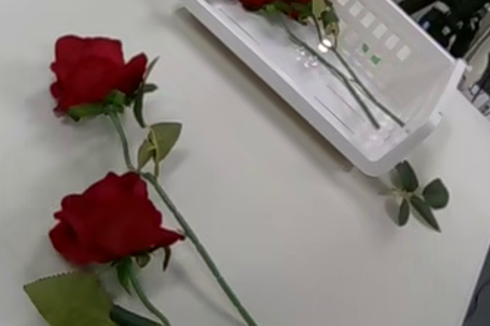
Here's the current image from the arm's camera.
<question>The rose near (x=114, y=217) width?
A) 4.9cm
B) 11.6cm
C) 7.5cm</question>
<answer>C)</answer>
